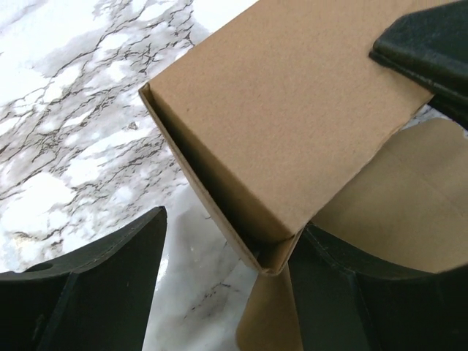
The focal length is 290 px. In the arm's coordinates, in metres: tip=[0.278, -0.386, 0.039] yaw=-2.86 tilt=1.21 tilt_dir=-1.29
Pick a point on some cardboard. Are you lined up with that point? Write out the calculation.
Cardboard: at (273, 112)
Going straight down, the gripper lands at: (223, 215)
Error right in the picture ≈ 0.017 m
Error up in the picture ≈ 0.014 m
Picture right, in the arm's axes = (cos(yaw), sin(yaw)) = (cos(-2.86), sin(-2.86)) = (-0.961, -0.278)
Picture up, in the arm's axes = (-sin(yaw), cos(yaw)) = (0.278, -0.961)
Move = error right × picture right + error up × picture up = 0.017 × (-0.961, -0.278) + 0.014 × (0.278, -0.961) = (-0.012, -0.018) m
New position = tip + move = (0.278, -0.386) + (-0.012, -0.018) = (0.266, -0.404) m
Length of the move = √((-0.012)² + (-0.018)²) = 0.022 m
Lined up (within 0.02 m)? 0.022 ≥ 0.02, so no
